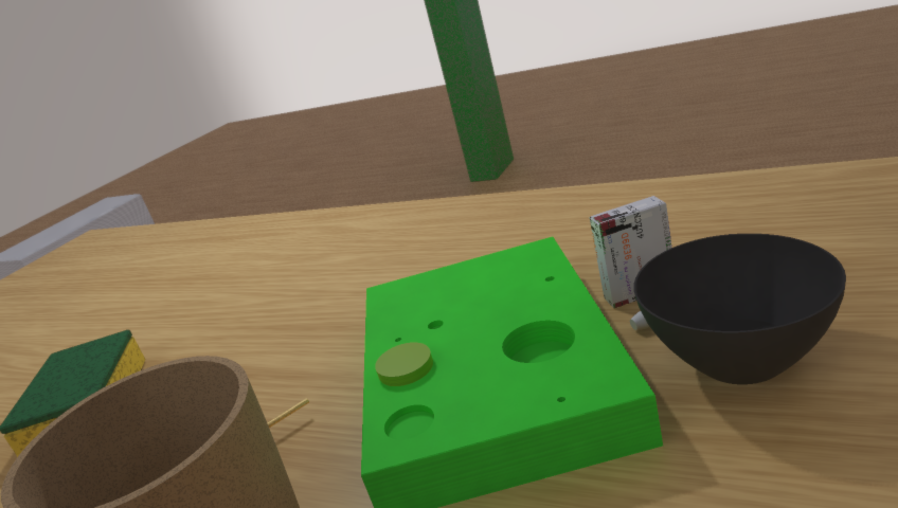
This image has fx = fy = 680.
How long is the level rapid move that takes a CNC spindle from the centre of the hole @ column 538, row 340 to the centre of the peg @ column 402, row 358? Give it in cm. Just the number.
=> 8
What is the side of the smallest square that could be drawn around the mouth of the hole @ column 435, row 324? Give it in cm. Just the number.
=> 1
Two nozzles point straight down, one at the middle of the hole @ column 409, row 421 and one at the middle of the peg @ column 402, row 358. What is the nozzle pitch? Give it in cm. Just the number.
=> 5
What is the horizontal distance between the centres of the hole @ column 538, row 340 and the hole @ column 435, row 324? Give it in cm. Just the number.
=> 8
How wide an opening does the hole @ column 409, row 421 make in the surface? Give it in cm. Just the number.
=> 3
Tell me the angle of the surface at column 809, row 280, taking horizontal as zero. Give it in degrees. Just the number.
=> 66
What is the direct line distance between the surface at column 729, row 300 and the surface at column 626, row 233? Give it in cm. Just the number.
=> 8
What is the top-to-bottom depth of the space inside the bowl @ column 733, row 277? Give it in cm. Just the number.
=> 5
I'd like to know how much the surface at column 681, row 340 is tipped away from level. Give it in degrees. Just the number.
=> 75
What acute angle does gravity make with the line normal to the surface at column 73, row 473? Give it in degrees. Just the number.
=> 88
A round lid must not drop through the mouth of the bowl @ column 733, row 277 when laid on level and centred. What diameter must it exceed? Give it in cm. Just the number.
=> 10
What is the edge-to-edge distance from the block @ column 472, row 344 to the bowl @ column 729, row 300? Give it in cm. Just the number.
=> 2
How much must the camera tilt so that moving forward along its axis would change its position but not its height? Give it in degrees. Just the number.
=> 24
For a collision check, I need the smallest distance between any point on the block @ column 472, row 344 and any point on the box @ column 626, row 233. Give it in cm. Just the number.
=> 2
